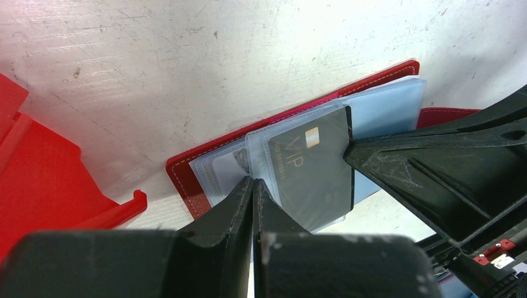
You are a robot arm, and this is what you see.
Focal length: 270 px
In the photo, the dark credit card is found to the right of the gripper.
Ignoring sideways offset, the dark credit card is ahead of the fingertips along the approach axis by 0.6 in.
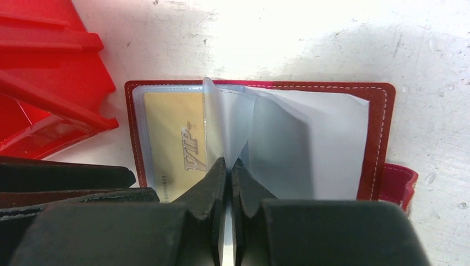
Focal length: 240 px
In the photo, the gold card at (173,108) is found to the left of the gripper.
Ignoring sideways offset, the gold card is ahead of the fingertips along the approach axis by 1.2 in.
